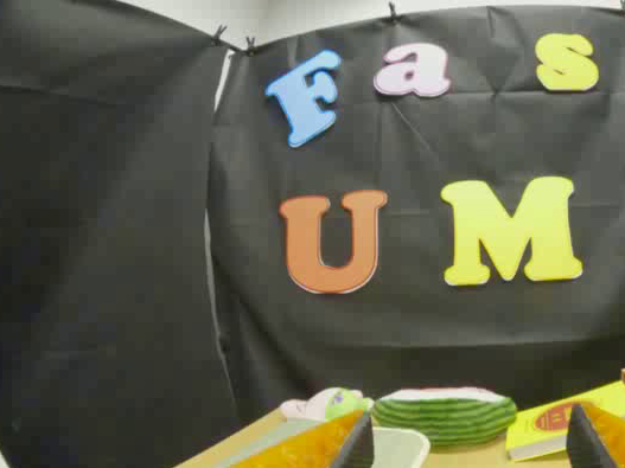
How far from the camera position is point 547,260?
825 mm

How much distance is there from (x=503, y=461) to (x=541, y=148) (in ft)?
2.97

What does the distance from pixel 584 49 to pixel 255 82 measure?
1.21m

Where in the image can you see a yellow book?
(562, 422)

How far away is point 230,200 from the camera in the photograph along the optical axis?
4.265 ft

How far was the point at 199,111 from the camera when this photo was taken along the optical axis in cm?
132.1

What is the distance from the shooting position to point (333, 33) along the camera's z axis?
131.0 cm

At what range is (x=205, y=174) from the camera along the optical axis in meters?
1.34

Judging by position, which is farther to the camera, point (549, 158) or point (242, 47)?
point (242, 47)

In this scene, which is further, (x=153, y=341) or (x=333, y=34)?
(x=333, y=34)

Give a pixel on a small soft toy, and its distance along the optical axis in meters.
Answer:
(325, 405), 0.778 meters

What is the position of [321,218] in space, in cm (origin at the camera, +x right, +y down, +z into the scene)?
(2.7, -5.2, 116.1)

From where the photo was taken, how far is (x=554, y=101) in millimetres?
873

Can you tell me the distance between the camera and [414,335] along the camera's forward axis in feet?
3.15

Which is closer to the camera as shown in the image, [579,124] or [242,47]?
[579,124]

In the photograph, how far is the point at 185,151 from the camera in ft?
4.17

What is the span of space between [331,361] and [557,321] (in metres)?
0.65

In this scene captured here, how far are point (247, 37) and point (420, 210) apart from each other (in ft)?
4.16

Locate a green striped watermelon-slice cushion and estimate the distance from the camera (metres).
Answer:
(445,412), 0.629 metres

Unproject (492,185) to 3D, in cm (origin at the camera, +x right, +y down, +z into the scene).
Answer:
(46.9, -15.6, 92.9)
